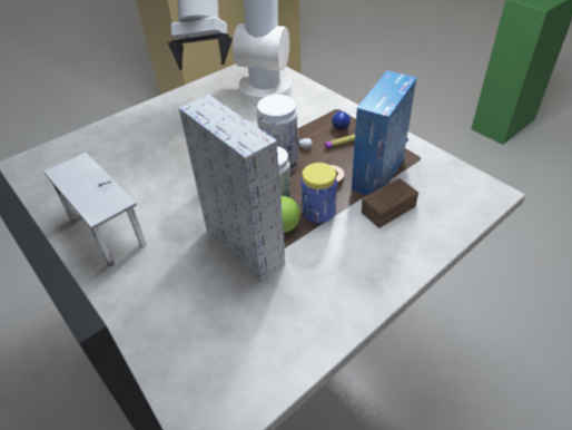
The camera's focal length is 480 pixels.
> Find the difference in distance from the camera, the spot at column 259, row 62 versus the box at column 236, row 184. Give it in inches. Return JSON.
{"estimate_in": 17.9}
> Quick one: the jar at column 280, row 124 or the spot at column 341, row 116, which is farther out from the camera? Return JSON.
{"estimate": "spot at column 341, row 116"}
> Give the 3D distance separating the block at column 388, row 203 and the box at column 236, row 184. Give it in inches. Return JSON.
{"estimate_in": 13.2}
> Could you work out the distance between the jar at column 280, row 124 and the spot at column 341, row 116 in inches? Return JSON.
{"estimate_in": 8.9}
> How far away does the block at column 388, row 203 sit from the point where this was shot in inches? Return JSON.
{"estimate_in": 35.8}
